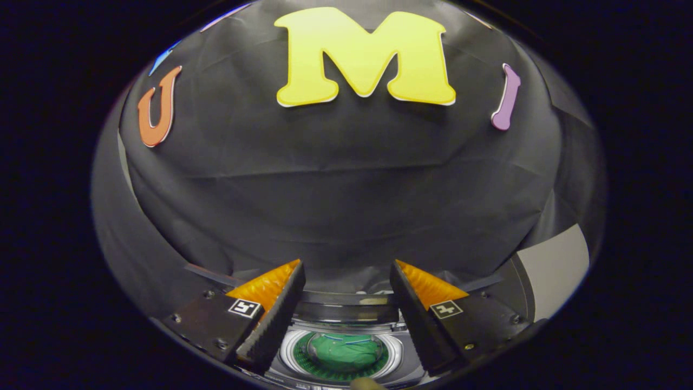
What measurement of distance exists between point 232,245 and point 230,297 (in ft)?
2.005

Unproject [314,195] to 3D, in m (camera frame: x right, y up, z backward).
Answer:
(-0.090, 0.005, -0.418)

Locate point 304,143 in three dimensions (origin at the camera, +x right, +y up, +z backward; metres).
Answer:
(-0.098, 0.129, -0.341)

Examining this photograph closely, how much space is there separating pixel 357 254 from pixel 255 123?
49.6 cm

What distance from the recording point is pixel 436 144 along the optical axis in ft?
1.148

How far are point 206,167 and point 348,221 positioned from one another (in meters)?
0.440

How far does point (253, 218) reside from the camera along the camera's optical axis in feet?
1.492

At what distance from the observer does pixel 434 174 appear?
39.7 centimetres

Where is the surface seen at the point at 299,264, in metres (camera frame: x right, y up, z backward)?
(-0.046, -0.069, -0.139)

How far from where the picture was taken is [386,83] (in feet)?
0.865

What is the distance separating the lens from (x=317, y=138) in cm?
33.6

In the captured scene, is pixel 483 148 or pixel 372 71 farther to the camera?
pixel 483 148

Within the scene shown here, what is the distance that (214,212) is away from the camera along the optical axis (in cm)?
43.8

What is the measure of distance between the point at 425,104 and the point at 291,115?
0.278 metres

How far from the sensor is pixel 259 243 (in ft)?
1.674

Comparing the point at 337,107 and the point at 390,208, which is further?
the point at 390,208

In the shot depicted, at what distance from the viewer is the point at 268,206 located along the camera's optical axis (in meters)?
0.433

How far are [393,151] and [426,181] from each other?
0.129 metres

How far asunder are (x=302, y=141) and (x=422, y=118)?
0.259 metres

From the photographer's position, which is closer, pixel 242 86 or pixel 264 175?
pixel 242 86

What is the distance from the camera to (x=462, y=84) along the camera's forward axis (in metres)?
0.247
